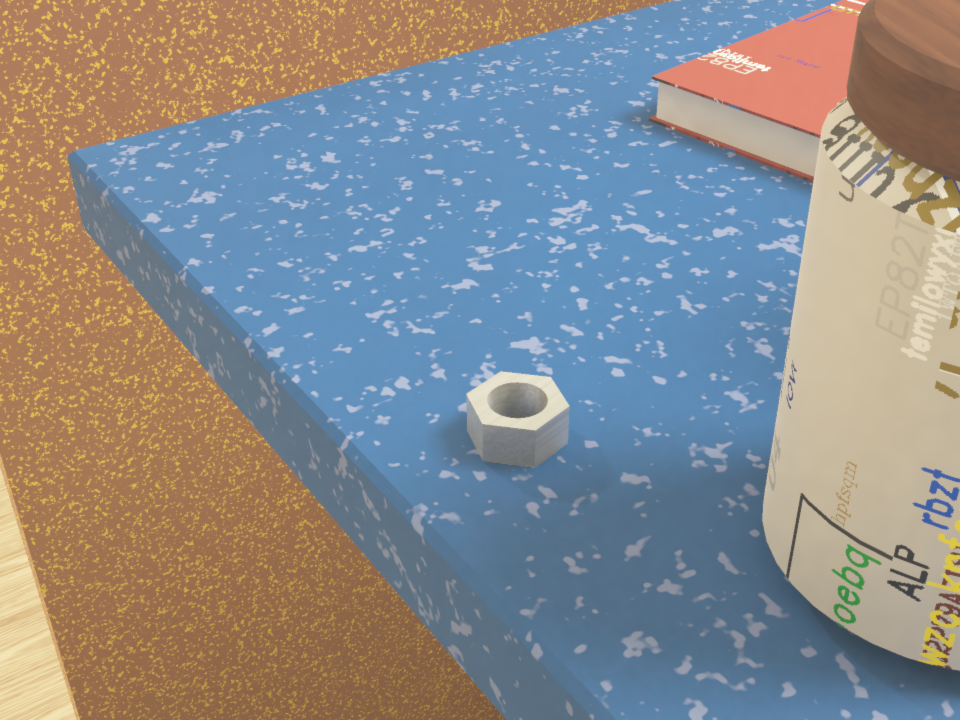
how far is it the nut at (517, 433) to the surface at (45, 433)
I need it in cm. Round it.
Roughly 59 cm in a straight line.
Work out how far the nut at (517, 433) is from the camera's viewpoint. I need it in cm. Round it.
I'd say 25 cm.
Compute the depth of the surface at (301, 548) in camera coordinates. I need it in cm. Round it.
Its depth is about 95 cm.
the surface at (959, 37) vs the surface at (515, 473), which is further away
The surface at (515, 473).
